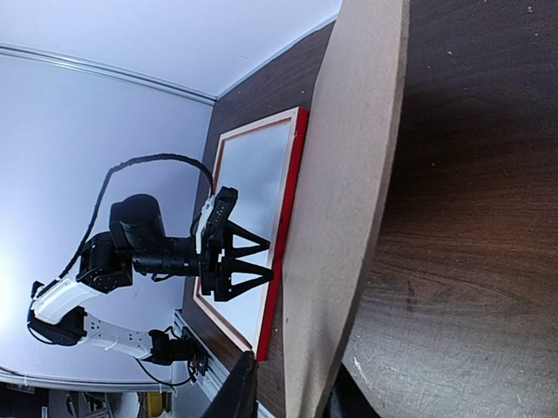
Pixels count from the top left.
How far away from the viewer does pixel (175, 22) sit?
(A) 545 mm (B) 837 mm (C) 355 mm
(A) 545 mm
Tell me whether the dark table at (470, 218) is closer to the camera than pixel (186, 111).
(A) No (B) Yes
(B) Yes
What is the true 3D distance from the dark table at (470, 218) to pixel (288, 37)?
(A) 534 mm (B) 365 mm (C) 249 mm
(A) 534 mm
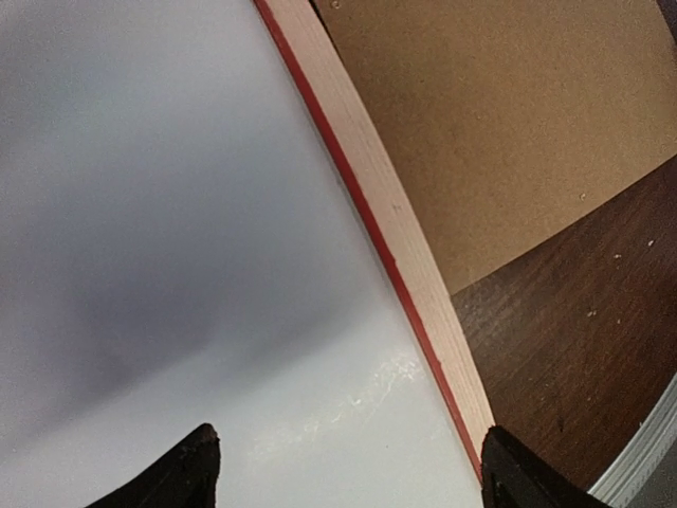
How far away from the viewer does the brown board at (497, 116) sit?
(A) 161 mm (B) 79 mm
(A) 161 mm
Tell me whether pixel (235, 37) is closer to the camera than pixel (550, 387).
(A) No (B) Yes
(B) Yes
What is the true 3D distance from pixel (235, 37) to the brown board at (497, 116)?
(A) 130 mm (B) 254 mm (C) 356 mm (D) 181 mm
(A) 130 mm
